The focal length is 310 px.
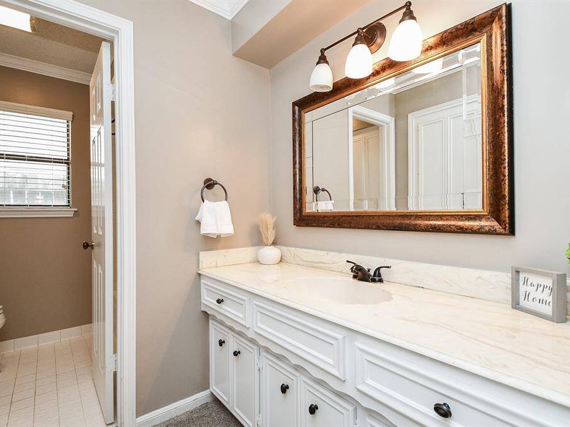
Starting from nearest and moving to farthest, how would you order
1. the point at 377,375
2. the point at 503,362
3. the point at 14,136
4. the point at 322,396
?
the point at 503,362
the point at 377,375
the point at 322,396
the point at 14,136

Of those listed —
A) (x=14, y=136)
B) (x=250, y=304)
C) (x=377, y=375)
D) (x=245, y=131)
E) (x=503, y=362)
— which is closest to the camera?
(x=503, y=362)

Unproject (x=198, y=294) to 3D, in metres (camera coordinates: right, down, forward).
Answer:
(-0.52, 0.49, 1.84)

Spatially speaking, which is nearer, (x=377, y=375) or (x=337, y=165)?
(x=377, y=375)

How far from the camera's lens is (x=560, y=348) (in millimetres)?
731

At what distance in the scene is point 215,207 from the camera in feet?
5.87

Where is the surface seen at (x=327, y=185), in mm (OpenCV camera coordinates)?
(249, -164, 1820)

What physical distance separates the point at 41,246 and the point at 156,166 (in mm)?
1770

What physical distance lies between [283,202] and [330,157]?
0.48 m

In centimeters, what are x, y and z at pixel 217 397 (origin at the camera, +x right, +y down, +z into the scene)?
(-39, 105, 175)

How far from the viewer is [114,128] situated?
1699 mm

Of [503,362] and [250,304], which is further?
[250,304]

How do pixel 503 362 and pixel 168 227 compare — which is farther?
pixel 168 227

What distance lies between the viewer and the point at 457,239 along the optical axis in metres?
1.26

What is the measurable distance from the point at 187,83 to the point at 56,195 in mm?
1793

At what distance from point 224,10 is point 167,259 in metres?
1.58

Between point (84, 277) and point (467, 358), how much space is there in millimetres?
3119

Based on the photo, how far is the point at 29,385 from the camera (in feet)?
6.66

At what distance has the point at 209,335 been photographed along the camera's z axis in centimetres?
185

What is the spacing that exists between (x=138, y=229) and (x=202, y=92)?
2.97 ft

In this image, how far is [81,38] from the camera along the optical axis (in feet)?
7.30

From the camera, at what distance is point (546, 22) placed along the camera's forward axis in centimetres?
103

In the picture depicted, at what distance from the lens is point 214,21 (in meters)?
1.91
